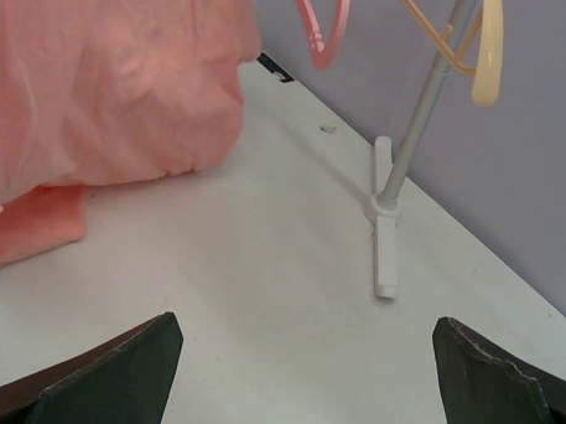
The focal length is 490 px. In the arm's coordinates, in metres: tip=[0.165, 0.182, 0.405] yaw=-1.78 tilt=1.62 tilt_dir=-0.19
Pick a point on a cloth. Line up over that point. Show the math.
Cloth: pixel (26, 123)
Spot straight below the gripper: below the image
Gap right in the image ≈ -0.238 m
Gap up in the image ≈ 0.313 m
Image right, in the arm's axes = (cos(yaw), sin(yaw)) = (cos(-1.78), sin(-1.78)) = (-0.208, -0.978)
Image up, in the arm's axes = (-sin(yaw), cos(yaw)) = (0.978, -0.208)
Move = gap right × image right + gap up × image up = -0.238 × (-0.208, -0.978) + 0.313 × (0.978, -0.208) = (0.356, 0.168) m
Target = tip + move = (0.165, 0.182) + (0.356, 0.168) = (0.521, 0.350) m
Length of the move = √(0.356² + 0.168²) = 0.394 m
Lined up before the move (within 0.02 m)? 0.394 ≥ 0.02, so no
